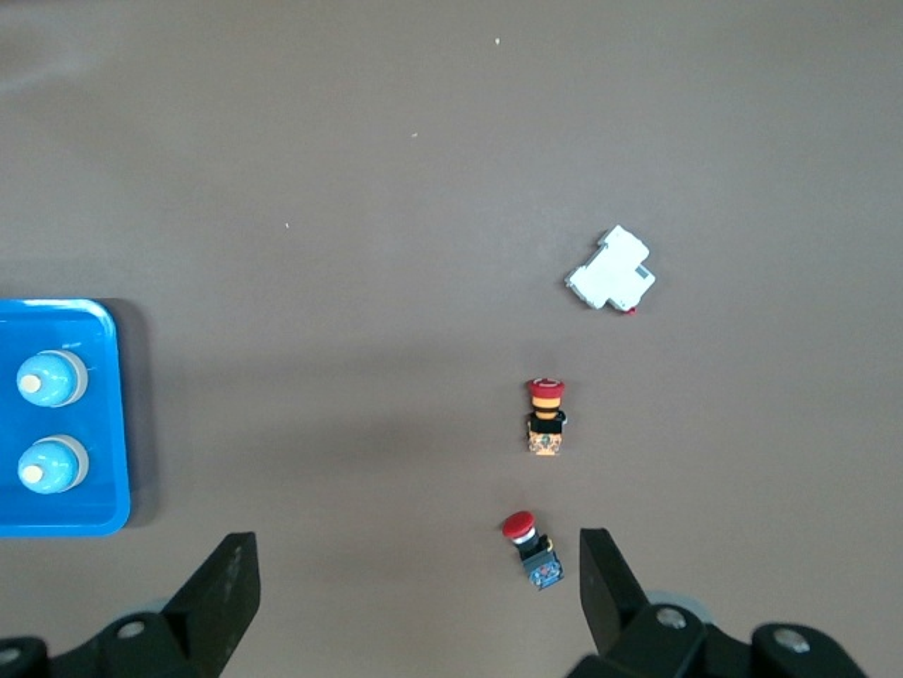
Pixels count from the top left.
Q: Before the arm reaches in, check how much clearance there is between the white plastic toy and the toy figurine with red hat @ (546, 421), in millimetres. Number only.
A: 83
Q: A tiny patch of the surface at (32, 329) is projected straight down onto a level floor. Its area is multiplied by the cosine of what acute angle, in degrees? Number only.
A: 1
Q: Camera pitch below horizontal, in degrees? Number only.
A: 84
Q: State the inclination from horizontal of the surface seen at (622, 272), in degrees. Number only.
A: 1
